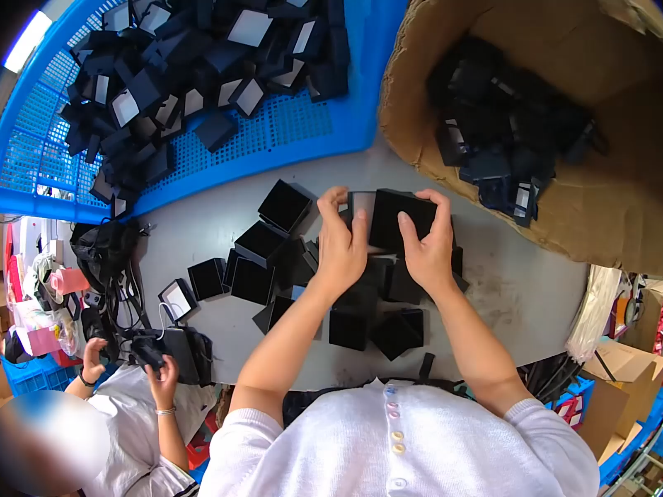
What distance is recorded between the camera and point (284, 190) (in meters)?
0.536

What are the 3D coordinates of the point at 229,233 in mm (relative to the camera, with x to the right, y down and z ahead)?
(-249, -37, 590)

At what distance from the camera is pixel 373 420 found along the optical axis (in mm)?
234

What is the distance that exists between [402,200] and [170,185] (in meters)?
0.595

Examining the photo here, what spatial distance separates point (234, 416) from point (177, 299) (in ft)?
1.432

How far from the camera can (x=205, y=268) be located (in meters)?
0.566

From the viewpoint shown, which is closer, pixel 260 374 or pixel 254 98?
pixel 260 374

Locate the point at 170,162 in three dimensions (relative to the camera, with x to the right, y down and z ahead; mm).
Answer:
(-441, -231, 570)

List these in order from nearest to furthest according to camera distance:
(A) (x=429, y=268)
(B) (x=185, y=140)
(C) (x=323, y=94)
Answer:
(A) (x=429, y=268) → (C) (x=323, y=94) → (B) (x=185, y=140)

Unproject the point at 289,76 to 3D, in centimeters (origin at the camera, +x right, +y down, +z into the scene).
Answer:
(-11.5, -42.9, 53.1)

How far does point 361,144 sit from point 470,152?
0.818 feet

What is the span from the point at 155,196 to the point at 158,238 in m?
0.116

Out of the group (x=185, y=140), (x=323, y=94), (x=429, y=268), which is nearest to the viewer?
(x=429, y=268)

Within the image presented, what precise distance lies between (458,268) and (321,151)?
0.418m

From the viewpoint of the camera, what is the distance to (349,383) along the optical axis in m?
0.577

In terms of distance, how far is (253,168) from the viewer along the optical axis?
57.2 centimetres

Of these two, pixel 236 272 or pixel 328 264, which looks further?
pixel 236 272

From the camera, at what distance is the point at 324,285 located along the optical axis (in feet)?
1.033

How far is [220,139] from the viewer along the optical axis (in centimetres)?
54.6

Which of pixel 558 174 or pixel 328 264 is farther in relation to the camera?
pixel 558 174

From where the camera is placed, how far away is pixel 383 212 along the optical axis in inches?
13.30

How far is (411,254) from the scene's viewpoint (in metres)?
0.307

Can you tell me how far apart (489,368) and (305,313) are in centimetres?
27.9
